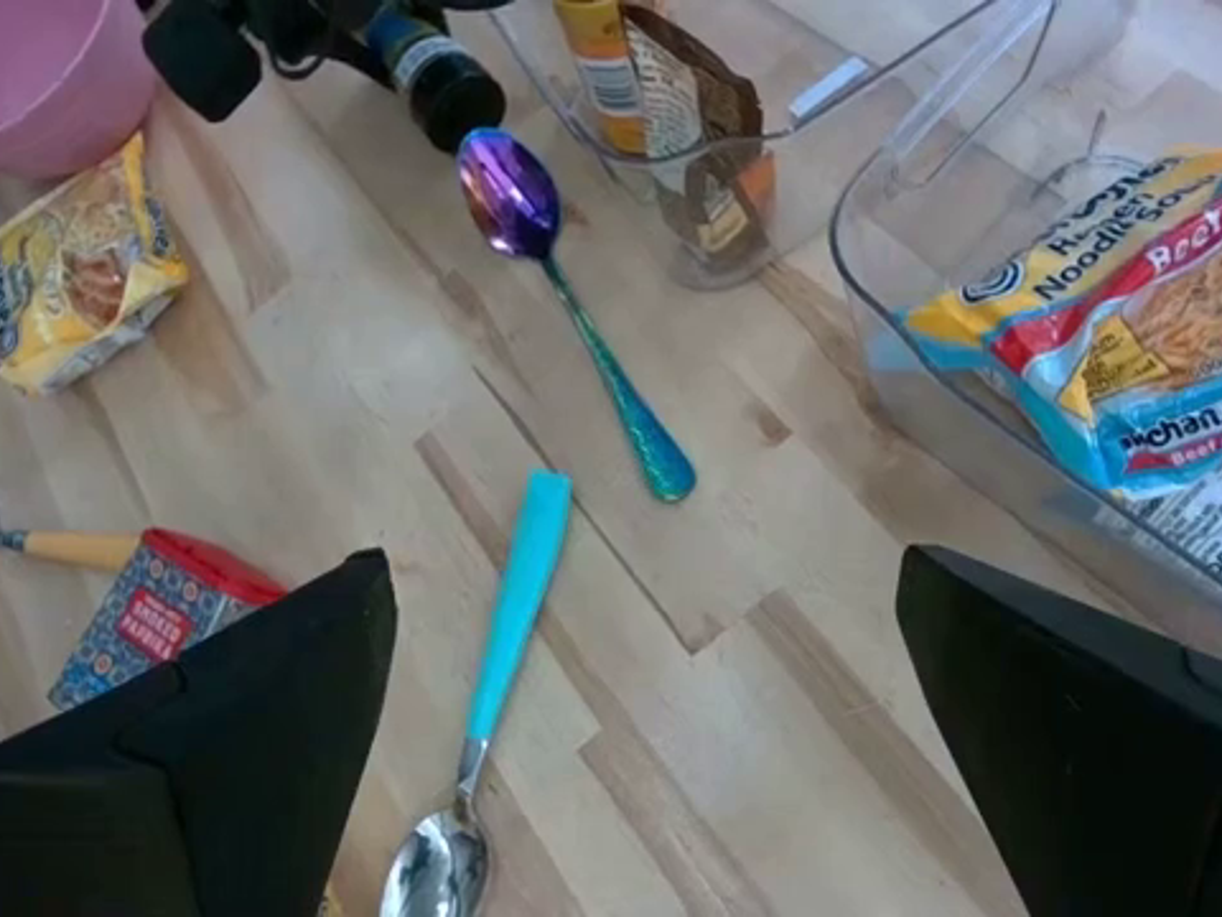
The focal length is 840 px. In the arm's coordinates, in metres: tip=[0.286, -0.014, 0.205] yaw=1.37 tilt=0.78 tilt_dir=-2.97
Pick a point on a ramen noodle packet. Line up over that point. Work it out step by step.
Ramen noodle packet: at (1207, 289)
Where the gripper would land: (825, 700)
Gap right in the picture ≈ 0.127 m
Gap up in the picture ≈ 0.109 m
Picture right, in the arm's axes = (cos(yaw), sin(yaw)) = (cos(1.37), sin(1.37)) = (0.199, 0.980)
Picture up, in the arm's axes = (-sin(yaw), cos(yaw)) = (-0.980, 0.199)
Move = gap right × picture right + gap up × picture up = 0.127 × (0.199, 0.980) + 0.109 × (-0.980, 0.199) = (-0.082, 0.146) m
Goal = tip + move = (0.286, -0.014) + (-0.082, 0.146) = (0.204, 0.132) m
Distance to move = √((-0.082)² + 0.146²) = 0.167 m
Lined up before the move (within 0.02 m)? 0.167 ≥ 0.02, so no
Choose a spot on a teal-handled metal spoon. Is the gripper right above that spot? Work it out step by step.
Teal-handled metal spoon: at (510, 192)
Where the gripper would land: (825, 700)
Gap right in the picture ≈ -0.116 m
Gap up in the picture ≈ 0.225 m
Picture right, in the arm's axes = (cos(yaw), sin(yaw)) = (cos(1.37), sin(1.37)) = (0.199, 0.980)
Picture up, in the arm's axes = (-sin(yaw), cos(yaw)) = (-0.980, 0.199)
Move = gap right × picture right + gap up × picture up = -0.116 × (0.199, 0.980) + 0.225 × (-0.980, 0.199) = (-0.244, -0.069) m
Goal = tip + move = (0.286, -0.014) + (-0.244, -0.069) = (0.042, -0.083) m
Distance to move = √((-0.244)² + (-0.069)²) = 0.254 m
Lined up (within 0.02 m)? 0.254 ≥ 0.02, so no
